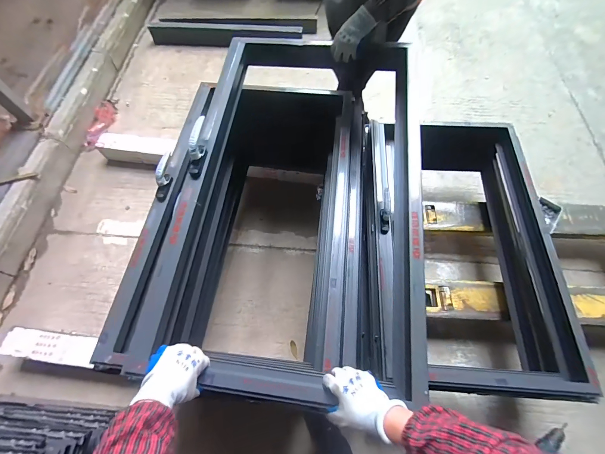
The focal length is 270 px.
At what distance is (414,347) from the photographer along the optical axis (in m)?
0.522

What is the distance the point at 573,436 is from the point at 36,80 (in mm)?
3182

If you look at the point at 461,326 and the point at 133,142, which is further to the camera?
the point at 133,142

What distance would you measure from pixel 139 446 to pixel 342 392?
0.978ft

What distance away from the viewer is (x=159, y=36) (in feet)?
6.182

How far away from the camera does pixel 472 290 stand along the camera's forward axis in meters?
1.080

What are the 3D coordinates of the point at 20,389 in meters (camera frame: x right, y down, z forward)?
(-1.142, 0.661, 1.112)

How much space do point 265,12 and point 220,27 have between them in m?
0.328

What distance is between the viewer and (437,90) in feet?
5.675

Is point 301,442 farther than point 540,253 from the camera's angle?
Yes

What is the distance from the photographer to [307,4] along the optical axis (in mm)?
2056

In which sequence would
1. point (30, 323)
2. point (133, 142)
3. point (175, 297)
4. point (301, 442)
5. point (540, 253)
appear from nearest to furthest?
point (175, 297) → point (540, 253) → point (301, 442) → point (30, 323) → point (133, 142)

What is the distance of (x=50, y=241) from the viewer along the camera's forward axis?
1.362 meters

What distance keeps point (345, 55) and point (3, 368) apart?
176.9cm

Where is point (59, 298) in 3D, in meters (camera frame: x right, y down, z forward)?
(-1.107, 0.325, 1.252)

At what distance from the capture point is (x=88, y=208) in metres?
1.430

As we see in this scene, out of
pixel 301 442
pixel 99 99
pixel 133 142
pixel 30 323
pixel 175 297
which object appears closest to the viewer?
pixel 175 297

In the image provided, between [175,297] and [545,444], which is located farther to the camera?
[545,444]

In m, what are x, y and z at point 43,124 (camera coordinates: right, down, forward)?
(-1.377, -0.548, 1.461)

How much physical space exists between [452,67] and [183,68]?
5.701ft

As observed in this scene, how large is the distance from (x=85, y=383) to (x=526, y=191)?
73.44 inches

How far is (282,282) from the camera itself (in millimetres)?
1288

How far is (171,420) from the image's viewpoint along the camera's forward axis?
389mm
